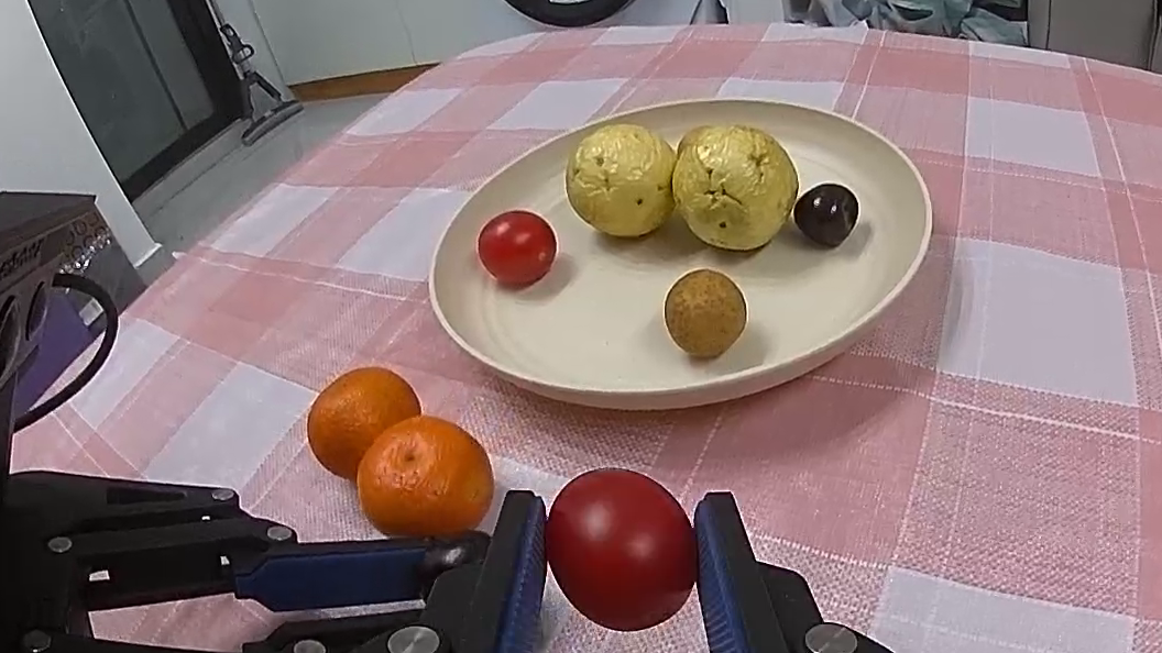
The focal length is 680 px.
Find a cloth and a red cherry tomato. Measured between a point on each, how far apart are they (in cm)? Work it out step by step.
Cloth: pixel (1120, 452), depth ≈ 16.0 cm
Red cherry tomato: pixel (618, 535), depth ≈ 11.2 cm
Difference across the image ≈ 15.1 cm
Depth difference = 16.0 − 11.2 = 4.8 cm
Straight-line distance = √(difference across the image² + depth difference²) = √(15.1² + 4.8²) = 15.8 cm
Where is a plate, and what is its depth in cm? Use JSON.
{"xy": [582, 338], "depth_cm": 24.6}
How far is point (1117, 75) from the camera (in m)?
0.324
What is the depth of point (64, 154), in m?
1.110
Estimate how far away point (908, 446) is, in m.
0.184
